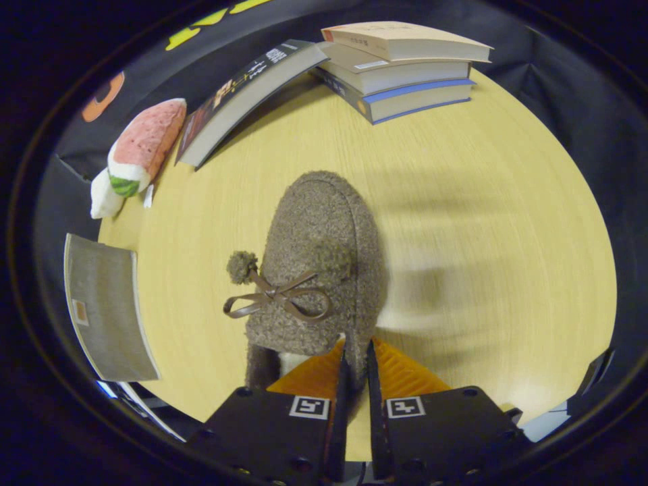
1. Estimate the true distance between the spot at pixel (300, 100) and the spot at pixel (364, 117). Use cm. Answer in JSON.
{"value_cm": 13.7}
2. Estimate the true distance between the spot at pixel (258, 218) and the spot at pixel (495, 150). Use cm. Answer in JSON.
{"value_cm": 26.6}
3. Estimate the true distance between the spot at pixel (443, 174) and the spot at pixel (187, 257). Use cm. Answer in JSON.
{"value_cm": 30.4}
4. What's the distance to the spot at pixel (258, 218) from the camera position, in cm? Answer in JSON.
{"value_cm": 21.3}
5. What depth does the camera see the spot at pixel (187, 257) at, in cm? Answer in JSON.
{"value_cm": 23.6}
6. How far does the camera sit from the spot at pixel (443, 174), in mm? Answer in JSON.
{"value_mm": 169}
